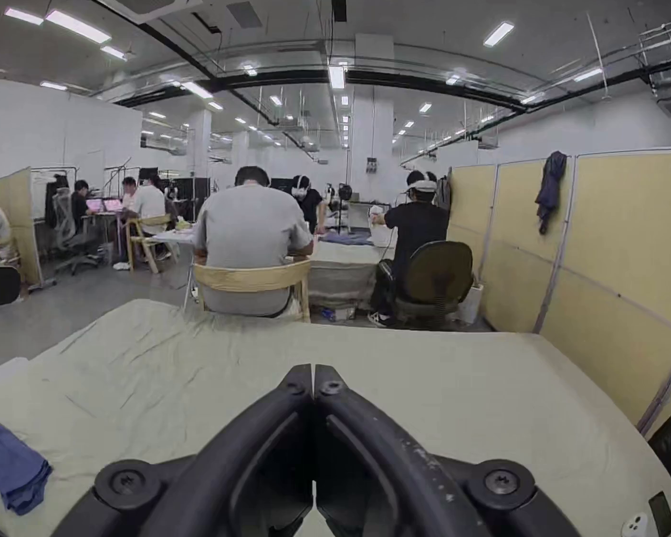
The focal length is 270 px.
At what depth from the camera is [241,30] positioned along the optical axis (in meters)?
4.75

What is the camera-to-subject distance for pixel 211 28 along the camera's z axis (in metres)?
4.44

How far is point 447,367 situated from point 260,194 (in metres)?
1.01

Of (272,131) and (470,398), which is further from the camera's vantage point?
(272,131)

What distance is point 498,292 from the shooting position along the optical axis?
196.2 cm

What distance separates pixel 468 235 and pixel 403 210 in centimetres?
143.3

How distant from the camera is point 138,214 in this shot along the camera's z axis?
261.2 centimetres

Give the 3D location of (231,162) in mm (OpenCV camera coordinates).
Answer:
(-3181, -3232, 7457)

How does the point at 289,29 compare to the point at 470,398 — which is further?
the point at 289,29

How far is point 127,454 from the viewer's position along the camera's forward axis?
0.39 m

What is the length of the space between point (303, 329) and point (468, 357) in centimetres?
64.7

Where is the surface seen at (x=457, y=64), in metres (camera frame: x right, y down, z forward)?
(3.508, -5.521, 5.580)

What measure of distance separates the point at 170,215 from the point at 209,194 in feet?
13.35

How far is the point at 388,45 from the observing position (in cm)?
518.3

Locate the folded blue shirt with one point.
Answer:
(11,467)

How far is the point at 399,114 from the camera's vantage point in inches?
270.51

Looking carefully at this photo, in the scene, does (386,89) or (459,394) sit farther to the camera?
(386,89)

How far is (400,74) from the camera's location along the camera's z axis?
16.294 feet
